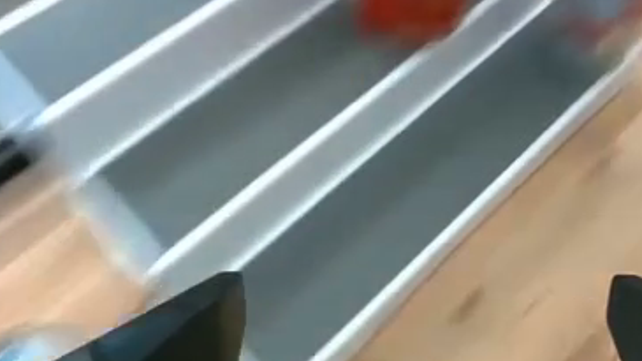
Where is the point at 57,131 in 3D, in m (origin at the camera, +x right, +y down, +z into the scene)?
(-0.128, -0.024, 0.292)

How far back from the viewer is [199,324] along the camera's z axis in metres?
0.087

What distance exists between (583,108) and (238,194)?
229mm

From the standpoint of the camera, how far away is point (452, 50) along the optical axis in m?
0.356

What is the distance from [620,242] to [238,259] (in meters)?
0.241

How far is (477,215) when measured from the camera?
0.334m

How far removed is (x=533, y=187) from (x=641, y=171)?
7.8 cm

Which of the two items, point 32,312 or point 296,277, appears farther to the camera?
point 32,312

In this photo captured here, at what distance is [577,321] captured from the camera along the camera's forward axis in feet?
1.078

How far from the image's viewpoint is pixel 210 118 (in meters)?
0.326

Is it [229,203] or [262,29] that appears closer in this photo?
[229,203]

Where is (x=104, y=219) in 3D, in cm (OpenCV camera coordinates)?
(-10.9, 2.0, 29.9)

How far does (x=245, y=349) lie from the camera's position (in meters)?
0.299

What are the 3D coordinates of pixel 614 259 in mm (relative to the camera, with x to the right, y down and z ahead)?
(188, 50, 346)

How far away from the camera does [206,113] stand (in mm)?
328

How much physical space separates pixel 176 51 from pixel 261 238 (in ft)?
0.362

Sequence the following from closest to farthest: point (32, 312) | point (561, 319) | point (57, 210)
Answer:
point (561, 319)
point (32, 312)
point (57, 210)

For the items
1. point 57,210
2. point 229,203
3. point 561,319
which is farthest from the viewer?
point 57,210

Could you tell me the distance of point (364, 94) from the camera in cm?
32.9

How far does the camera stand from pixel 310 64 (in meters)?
0.341

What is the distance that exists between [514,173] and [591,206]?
71 mm

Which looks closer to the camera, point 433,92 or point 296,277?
point 296,277

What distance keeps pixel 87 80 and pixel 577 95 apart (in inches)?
11.51
